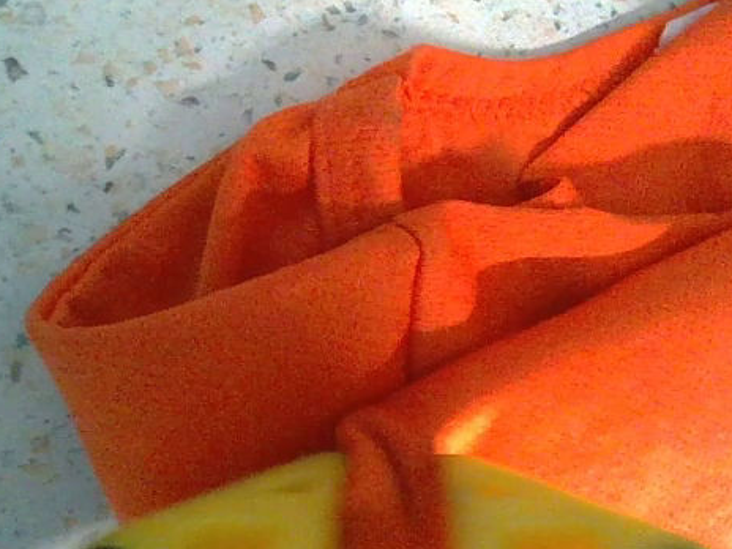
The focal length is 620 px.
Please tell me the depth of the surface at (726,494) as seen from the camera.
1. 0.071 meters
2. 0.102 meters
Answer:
2
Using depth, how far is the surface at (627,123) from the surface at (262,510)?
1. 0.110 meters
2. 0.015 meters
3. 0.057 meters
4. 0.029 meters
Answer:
1
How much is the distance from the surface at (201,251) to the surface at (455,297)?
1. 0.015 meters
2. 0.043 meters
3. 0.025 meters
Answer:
2
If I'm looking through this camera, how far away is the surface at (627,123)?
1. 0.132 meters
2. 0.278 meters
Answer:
1
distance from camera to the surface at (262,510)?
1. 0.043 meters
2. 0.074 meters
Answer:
2
